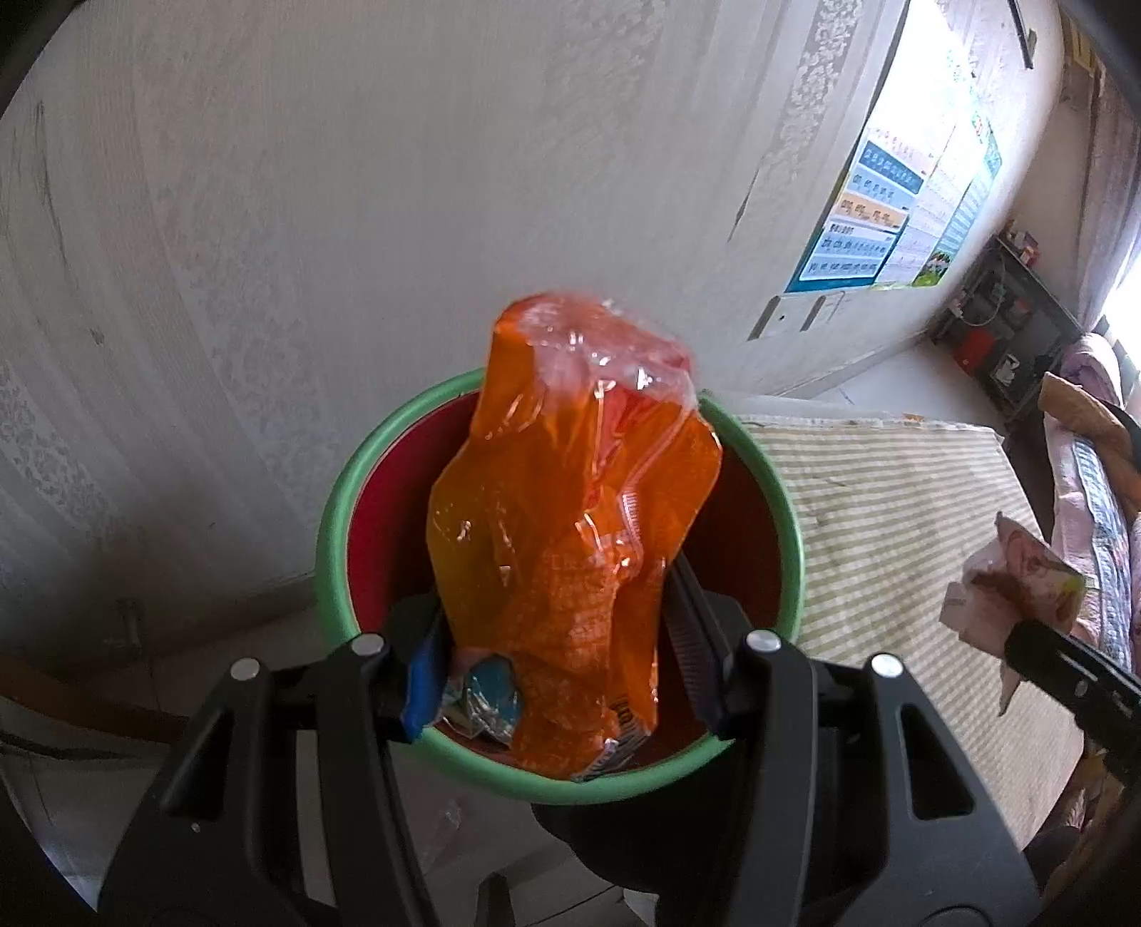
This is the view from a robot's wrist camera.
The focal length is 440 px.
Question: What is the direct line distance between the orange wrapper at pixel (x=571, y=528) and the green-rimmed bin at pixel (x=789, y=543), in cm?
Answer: The straight-line distance between the orange wrapper at pixel (x=571, y=528) and the green-rimmed bin at pixel (x=789, y=543) is 18.2cm.

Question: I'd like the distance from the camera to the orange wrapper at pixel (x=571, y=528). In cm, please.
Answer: The z-distance from the camera to the orange wrapper at pixel (x=571, y=528) is 8.4cm.

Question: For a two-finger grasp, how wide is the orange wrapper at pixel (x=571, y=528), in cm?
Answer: The orange wrapper at pixel (x=571, y=528) is approximately 5.7cm in width.

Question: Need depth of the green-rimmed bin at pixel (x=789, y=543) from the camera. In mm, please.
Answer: The green-rimmed bin at pixel (x=789, y=543) is at a depth of 215mm.

